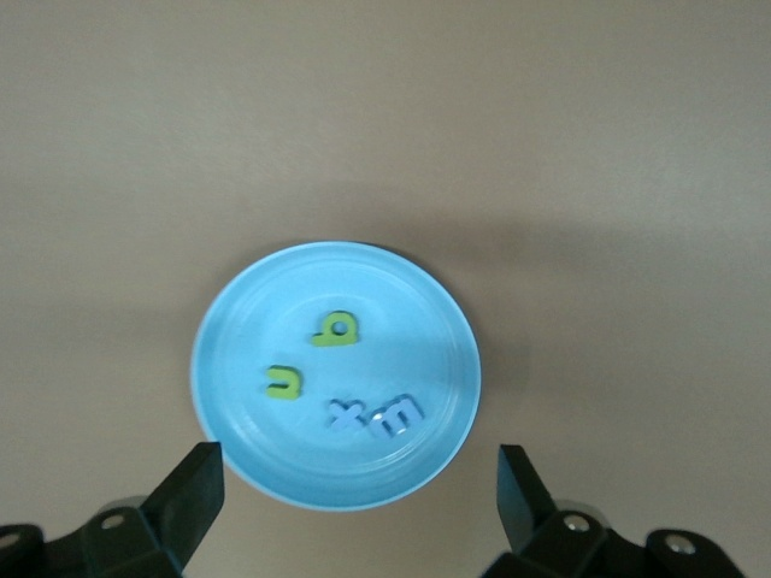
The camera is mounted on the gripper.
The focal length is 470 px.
sideways move needed to align with the blue plate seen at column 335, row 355? No need to be exact.

left 1 inch

With 10 inches more along my pointing direction, would I still be short of the blue plate? (Y/N)

N

